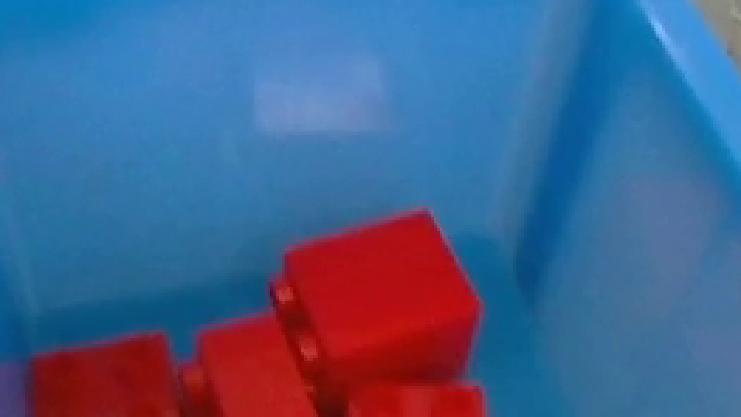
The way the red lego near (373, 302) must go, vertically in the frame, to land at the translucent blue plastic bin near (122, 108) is up.
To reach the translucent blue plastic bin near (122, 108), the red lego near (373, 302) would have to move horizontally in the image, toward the left.
